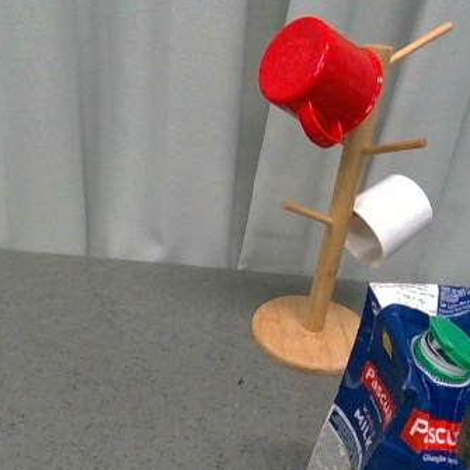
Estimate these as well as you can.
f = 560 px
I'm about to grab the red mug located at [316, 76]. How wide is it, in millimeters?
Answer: 94 millimeters
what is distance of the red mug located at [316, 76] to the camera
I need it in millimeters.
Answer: 401 millimeters
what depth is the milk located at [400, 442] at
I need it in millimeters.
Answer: 276 millimeters
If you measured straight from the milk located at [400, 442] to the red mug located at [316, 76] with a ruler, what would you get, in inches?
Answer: 10.5 inches
